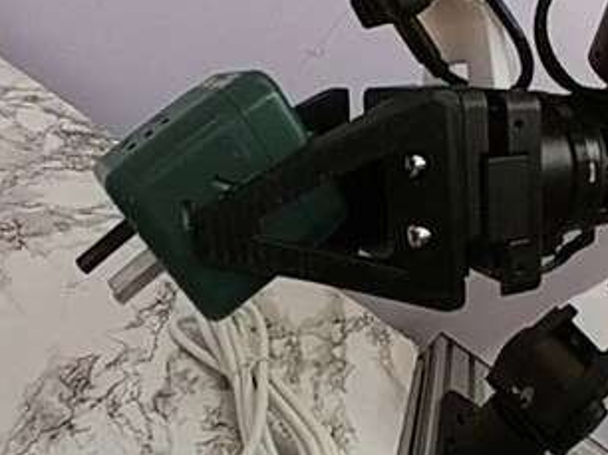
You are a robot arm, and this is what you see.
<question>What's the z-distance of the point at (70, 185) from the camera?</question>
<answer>Roughly 558 mm from the viewpoint.</answer>
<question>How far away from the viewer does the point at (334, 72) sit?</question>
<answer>I'd estimate 664 mm.</answer>
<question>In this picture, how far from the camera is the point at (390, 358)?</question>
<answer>Around 611 mm.</answer>
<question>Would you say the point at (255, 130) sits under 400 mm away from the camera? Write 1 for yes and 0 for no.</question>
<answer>1</answer>
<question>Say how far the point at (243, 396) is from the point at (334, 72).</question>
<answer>I'd say 371 mm.</answer>
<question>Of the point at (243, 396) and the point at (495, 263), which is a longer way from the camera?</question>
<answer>Looks like the point at (243, 396).</answer>
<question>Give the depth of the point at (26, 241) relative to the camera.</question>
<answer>The point at (26, 241) sits about 459 mm away.</answer>
